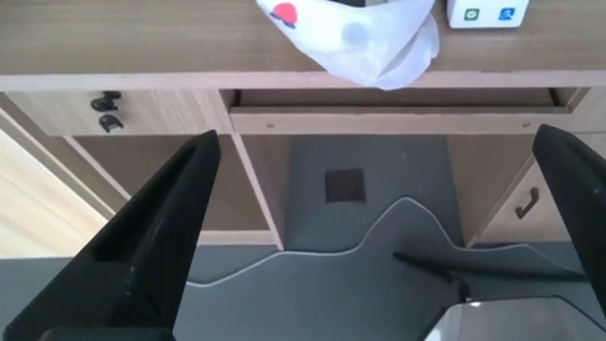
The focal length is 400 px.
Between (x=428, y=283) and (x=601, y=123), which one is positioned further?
(x=428, y=283)

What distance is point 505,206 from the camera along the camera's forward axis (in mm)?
822

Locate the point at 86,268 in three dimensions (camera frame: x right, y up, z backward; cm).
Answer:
(-4.2, -1.9, -8.3)

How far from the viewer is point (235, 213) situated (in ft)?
3.480

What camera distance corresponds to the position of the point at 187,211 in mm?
108

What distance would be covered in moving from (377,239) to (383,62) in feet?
2.477

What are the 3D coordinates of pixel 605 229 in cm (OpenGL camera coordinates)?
(7.1, -1.4, -9.0)

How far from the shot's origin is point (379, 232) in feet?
3.682

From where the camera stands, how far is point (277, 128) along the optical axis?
2.037 ft

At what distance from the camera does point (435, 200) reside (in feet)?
3.790

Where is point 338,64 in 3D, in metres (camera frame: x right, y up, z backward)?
(0.038, 0.113, -0.435)

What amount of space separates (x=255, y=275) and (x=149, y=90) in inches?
26.23

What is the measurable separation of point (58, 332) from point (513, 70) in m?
0.522

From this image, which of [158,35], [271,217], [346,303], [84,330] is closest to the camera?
[84,330]

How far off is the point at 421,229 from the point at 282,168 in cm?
41.9

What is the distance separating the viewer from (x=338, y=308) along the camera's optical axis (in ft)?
3.384

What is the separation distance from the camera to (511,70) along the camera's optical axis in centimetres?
47.5

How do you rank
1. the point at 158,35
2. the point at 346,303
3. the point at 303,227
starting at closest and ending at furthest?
the point at 158,35, the point at 346,303, the point at 303,227

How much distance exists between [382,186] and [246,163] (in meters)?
0.561

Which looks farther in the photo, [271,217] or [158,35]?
[271,217]

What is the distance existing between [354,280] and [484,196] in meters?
0.393

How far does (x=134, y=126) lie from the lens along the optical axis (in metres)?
0.623
